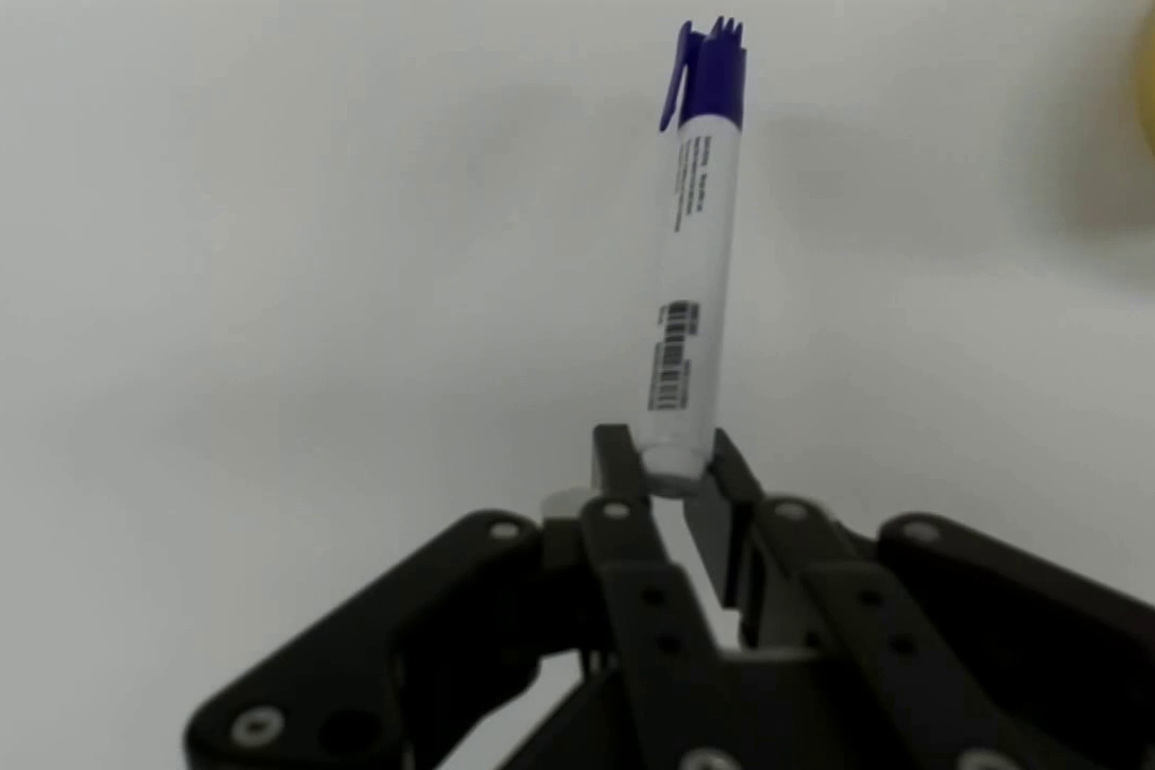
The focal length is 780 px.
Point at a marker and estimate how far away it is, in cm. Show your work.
Position in the image: (673, 431)
Opposite edges: (661, 253), (730, 259)
Span in pixels = √((730 − 661)² + (259 − 253)²) = 69 px
Real span ≈ 1.5 cm
Distance from the camera = focal length × real span / span in pixels = 780 × 1.5 / 69 = 17.0 cm
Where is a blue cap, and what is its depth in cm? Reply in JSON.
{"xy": [711, 55], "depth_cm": 18.9}
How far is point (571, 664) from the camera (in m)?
0.329
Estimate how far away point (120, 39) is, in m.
0.277
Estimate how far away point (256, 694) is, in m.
0.088
